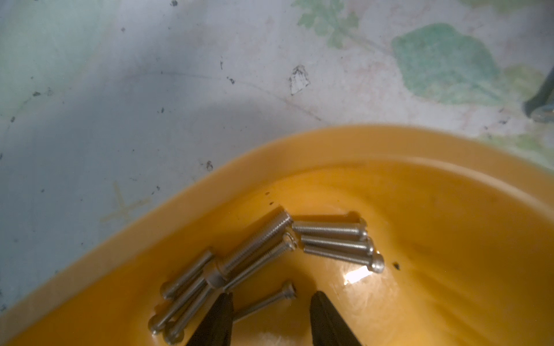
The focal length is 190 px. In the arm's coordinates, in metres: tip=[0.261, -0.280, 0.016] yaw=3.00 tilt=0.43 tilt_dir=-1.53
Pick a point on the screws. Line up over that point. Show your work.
Screws: at (258, 240)
Spot straight below the gripper: (270, 295)
Gap right in the picture: about -0.006 m
Gap up in the picture: about 0.026 m
Picture right, in the arm's axes = (cos(yaw), sin(yaw)) = (cos(3.00), sin(3.00)) = (-0.990, 0.141)
Picture up, in the arm's axes = (-sin(yaw), cos(yaw)) = (-0.141, -0.990)
Move = gap right * picture right + gap up * picture up = -0.006 * (-0.990, 0.141) + 0.026 * (-0.141, -0.990) = (0.002, -0.027) m
Goal = tip + move = (0.261, -0.280) + (0.002, -0.027) = (0.263, -0.307) m
Distance to move = sqrt(0.002^2 + (-0.027)^2) = 0.027 m
Lined up to begin with (within 0.02 m)? 0.027 >= 0.02, so no
